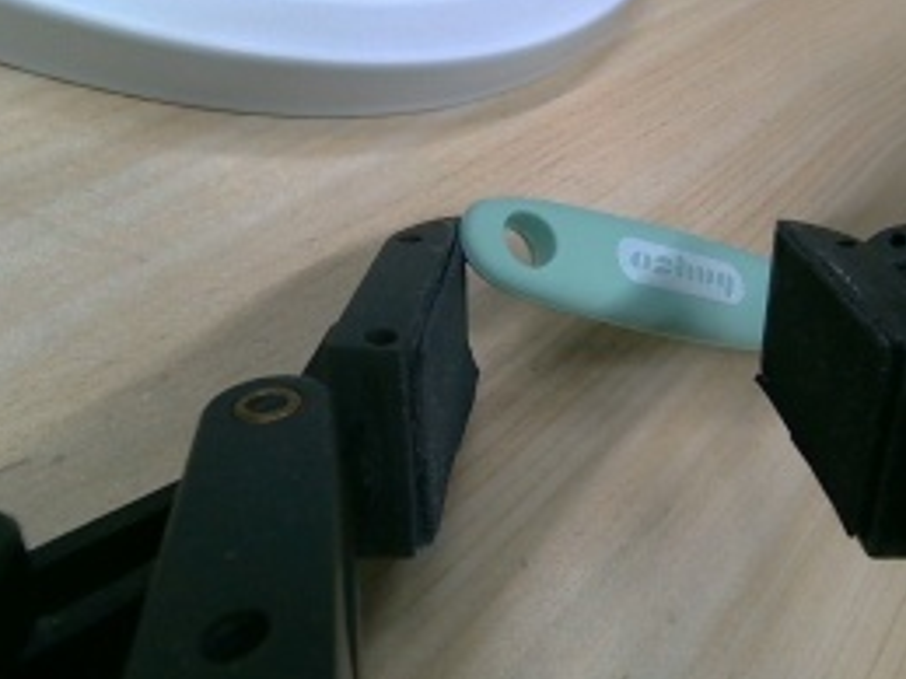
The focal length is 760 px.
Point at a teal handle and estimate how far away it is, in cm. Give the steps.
Pixel: (627, 274)
Edge pixels: (602, 320), (627, 219)
Size in pixels = √((627 − 602)² + (320 − 219)²) = 104 px
True size ≈ 1.4 cm
Depth = focal length × true size ÷ size in pixels = 760 × 1.4 ÷ 104 = 10.2 cm
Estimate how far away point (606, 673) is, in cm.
10.3
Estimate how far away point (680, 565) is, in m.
0.12
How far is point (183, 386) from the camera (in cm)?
9.1
